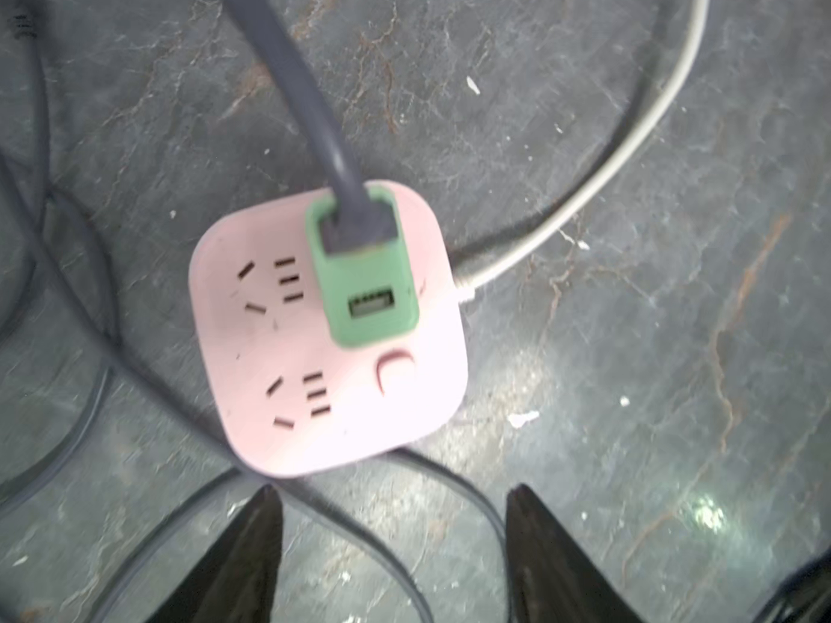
What is the separation between the fingertips and the green USB adapter located at (371, 335)?
Answer: 3.8 centimetres
Give me the side offset to the pink power strip located at (260, 354), measured from the fingertips.
Answer: 5.1 centimetres left
how far till the fingertips are even with the pink power strip located at (260, 354)
Answer: 5.9 centimetres
